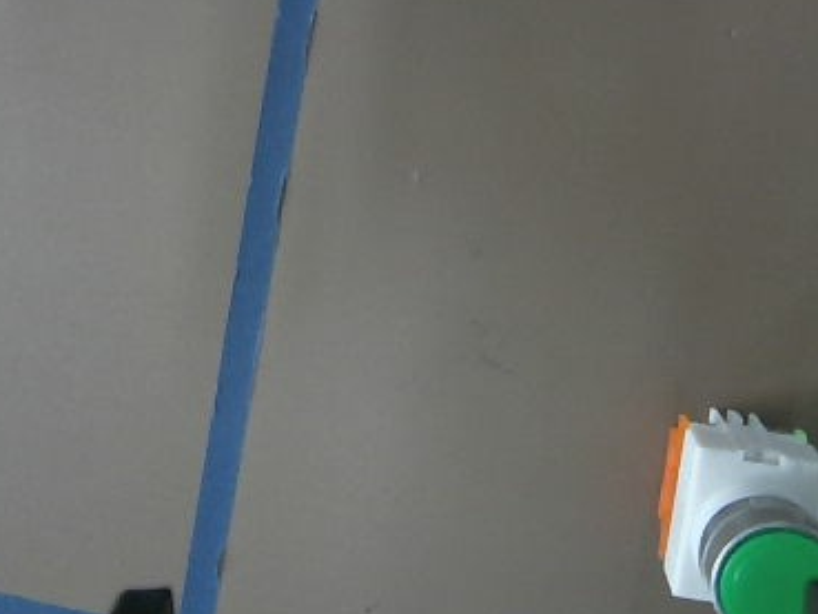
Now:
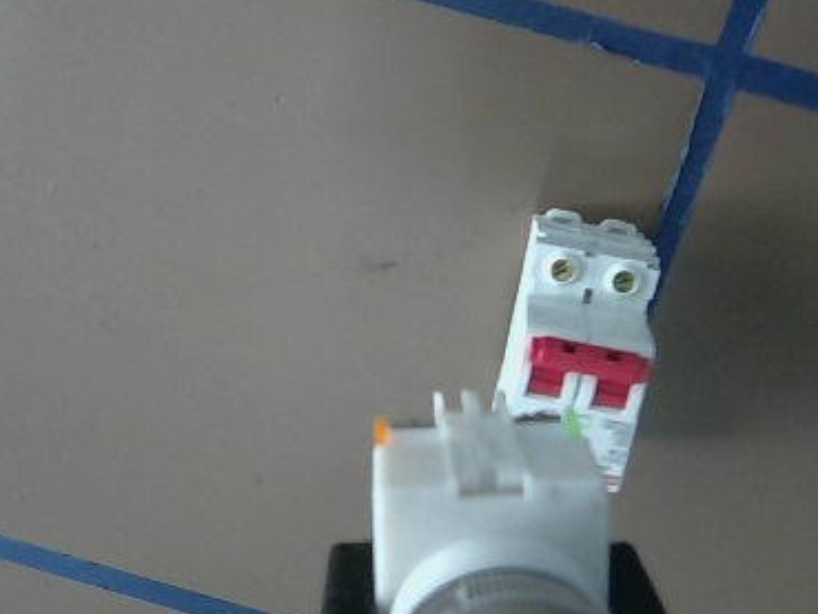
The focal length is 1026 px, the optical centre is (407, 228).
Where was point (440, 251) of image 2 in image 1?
out of view
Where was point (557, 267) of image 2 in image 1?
out of view
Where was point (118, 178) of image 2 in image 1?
[511, 157]
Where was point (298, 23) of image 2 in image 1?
out of view
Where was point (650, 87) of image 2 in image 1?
out of view
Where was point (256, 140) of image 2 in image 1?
[700, 90]
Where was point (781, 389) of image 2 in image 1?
out of view
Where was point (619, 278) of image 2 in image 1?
out of view
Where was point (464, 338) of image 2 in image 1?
out of view
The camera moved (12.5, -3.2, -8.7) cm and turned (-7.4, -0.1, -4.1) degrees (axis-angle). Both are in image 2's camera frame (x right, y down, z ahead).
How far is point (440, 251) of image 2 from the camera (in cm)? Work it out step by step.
Same point in image 1: out of view, so can't triangulate
Depth ≈ 33.7 cm
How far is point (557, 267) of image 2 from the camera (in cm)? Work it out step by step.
Same point in image 1: out of view, so can't triangulate
Depth ≈ 29.1 cm
